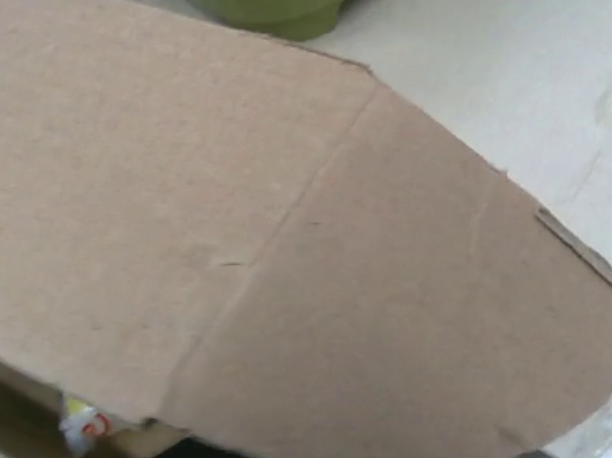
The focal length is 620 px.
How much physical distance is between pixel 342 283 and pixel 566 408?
36 millimetres

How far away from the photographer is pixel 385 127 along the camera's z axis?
92 millimetres

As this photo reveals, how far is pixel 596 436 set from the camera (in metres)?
0.255

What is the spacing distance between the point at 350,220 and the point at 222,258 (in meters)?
0.018

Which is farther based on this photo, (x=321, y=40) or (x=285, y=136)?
(x=321, y=40)

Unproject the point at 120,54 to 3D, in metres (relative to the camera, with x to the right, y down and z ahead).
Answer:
(-0.028, -0.027, 0.102)

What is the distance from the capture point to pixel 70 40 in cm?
10.4

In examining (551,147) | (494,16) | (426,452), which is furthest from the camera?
(494,16)

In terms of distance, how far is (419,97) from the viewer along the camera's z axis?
361mm

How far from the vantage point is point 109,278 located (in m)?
0.080

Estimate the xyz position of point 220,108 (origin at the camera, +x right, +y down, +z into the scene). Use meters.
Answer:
(-0.012, -0.017, 0.094)

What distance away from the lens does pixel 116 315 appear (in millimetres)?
78

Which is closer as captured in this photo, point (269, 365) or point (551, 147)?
point (269, 365)

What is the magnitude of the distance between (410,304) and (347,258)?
0.010 m

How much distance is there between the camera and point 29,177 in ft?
0.297

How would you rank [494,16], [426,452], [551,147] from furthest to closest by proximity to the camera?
[494,16] → [551,147] → [426,452]

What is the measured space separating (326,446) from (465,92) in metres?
0.316

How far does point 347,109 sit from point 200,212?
2.6cm

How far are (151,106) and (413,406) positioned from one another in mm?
57

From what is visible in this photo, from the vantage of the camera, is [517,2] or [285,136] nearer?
[285,136]

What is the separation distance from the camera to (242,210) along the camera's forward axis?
84 millimetres

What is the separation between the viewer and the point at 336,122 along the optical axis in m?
0.091

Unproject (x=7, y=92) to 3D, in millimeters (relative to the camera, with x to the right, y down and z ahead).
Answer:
(-45, -20, 100)
